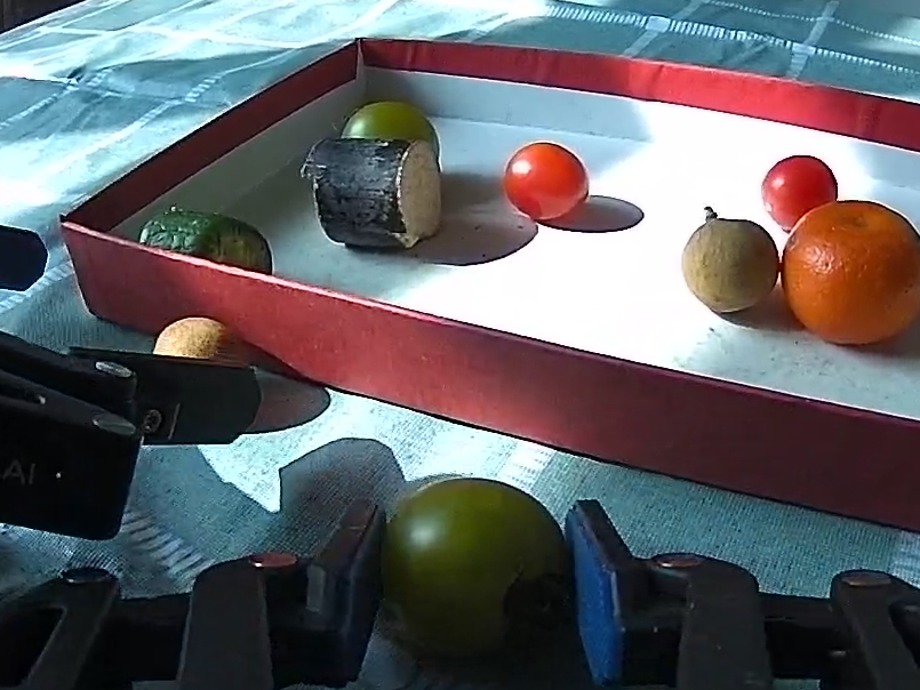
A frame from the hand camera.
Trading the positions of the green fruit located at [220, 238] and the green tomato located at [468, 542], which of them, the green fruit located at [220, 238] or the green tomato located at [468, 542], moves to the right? The green fruit.
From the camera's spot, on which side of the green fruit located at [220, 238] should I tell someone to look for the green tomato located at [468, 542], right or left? Right.
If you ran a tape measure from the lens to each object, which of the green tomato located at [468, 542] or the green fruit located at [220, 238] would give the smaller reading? The green tomato.
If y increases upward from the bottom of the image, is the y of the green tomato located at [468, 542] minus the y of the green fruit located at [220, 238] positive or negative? Negative.
